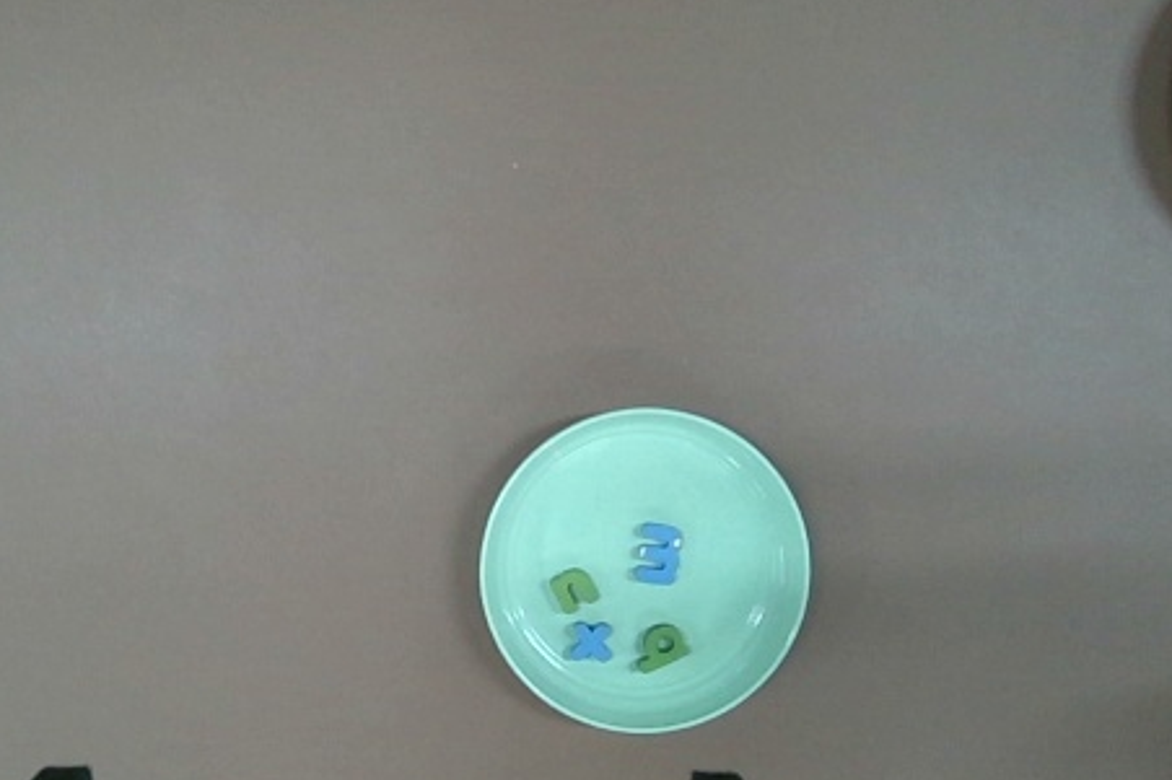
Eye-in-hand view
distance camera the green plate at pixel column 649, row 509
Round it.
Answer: 63 centimetres
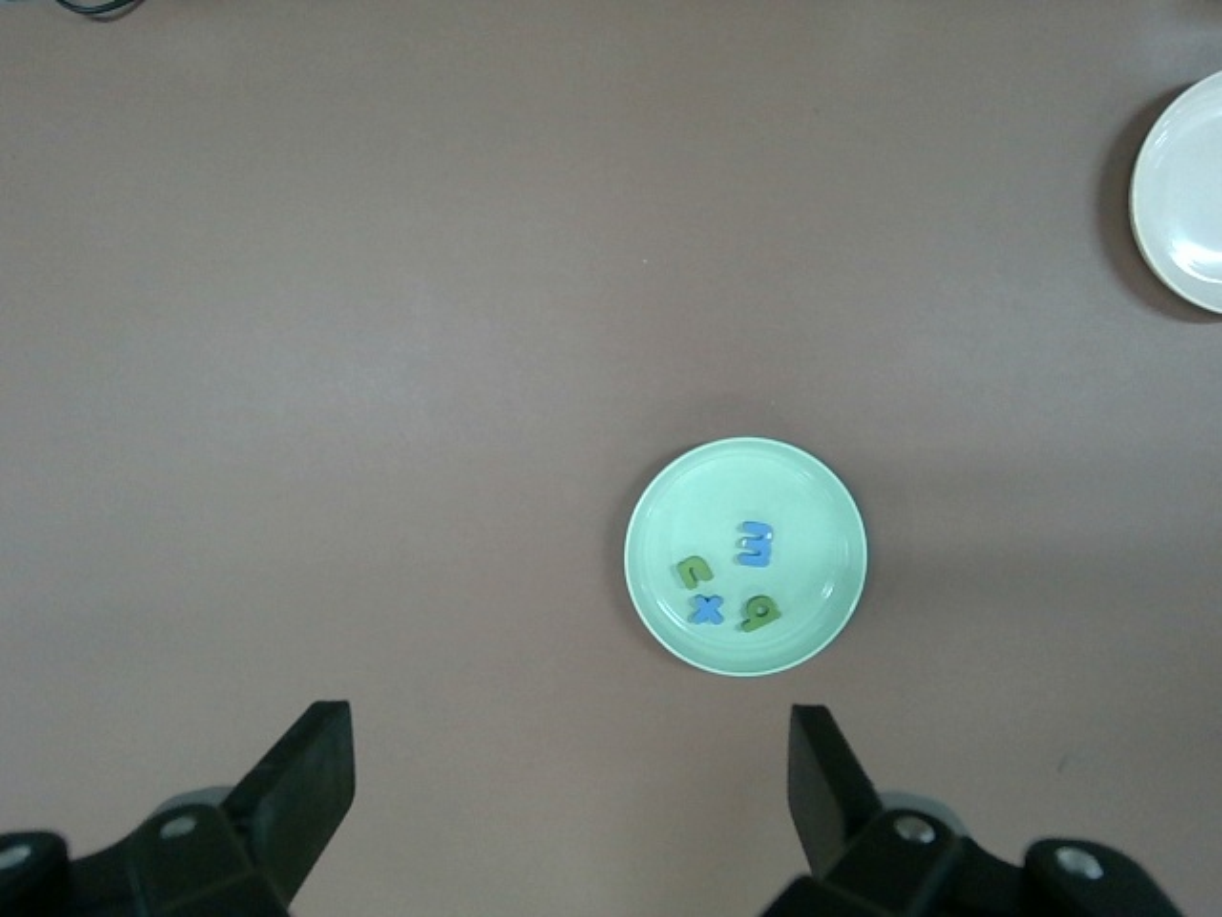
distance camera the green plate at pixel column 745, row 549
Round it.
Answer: 63 centimetres
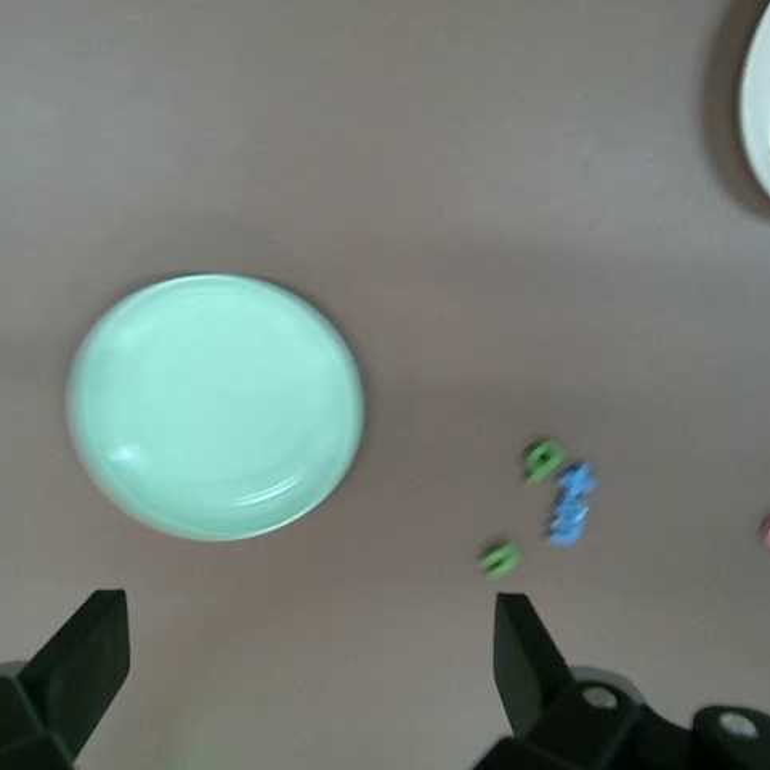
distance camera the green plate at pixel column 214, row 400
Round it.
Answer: 46 centimetres
